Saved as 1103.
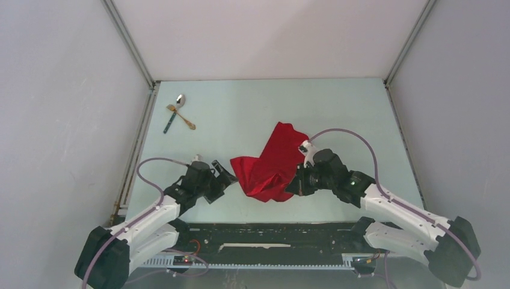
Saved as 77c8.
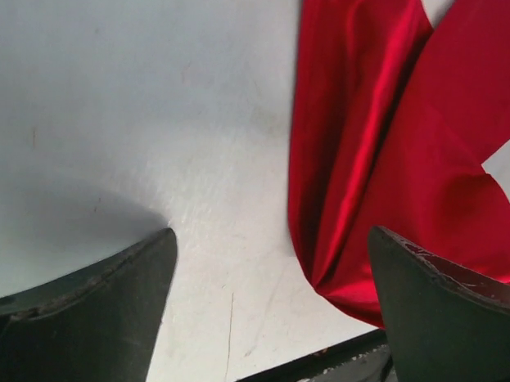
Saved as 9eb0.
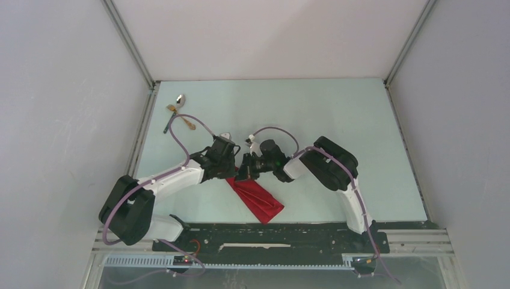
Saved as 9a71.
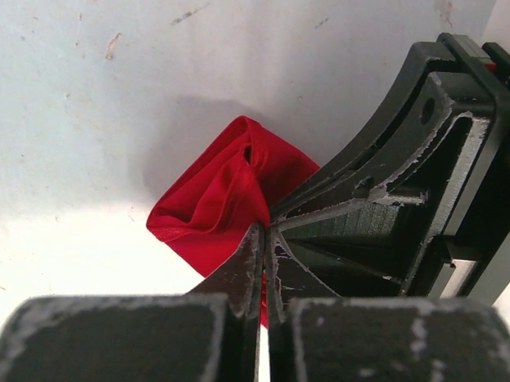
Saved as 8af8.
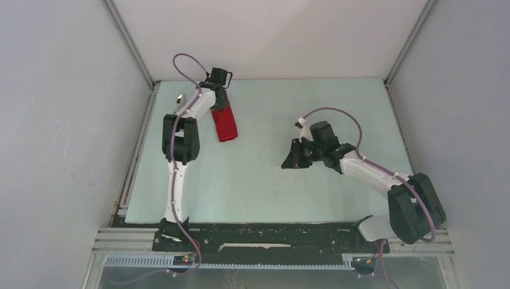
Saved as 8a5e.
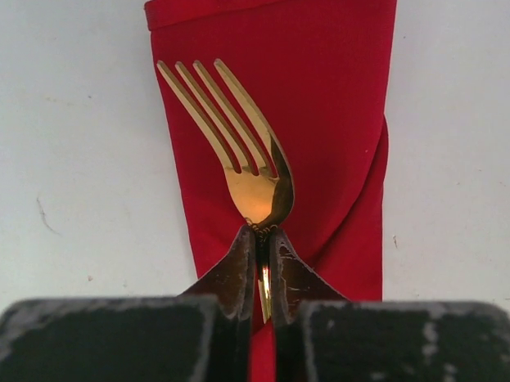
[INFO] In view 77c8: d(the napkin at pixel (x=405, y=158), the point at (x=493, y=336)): 154 mm
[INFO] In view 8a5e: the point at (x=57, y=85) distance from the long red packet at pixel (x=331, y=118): 125 mm
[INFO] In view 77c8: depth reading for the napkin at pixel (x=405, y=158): 202 mm
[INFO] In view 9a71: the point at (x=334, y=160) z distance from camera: 145 mm
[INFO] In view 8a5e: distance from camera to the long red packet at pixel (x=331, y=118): 153 mm
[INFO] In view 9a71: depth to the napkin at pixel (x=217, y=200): 150 mm
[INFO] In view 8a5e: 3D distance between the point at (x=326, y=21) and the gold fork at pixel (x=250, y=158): 66 mm
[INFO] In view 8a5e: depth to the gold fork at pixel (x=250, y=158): 136 mm
